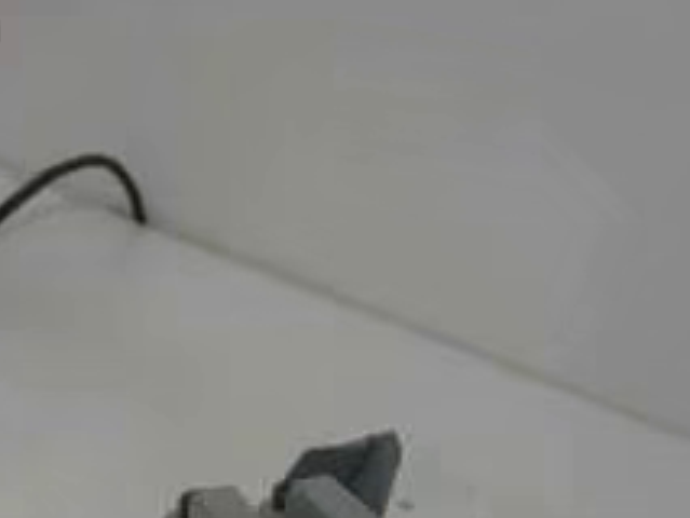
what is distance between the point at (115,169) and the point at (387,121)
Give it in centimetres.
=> ~17.2 cm
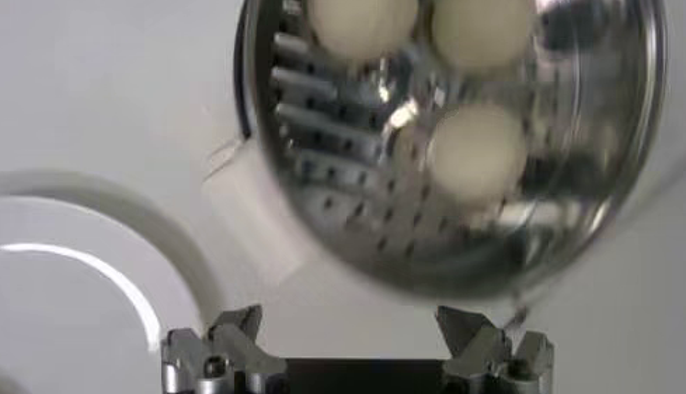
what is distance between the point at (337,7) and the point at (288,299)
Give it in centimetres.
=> ~30.8 cm
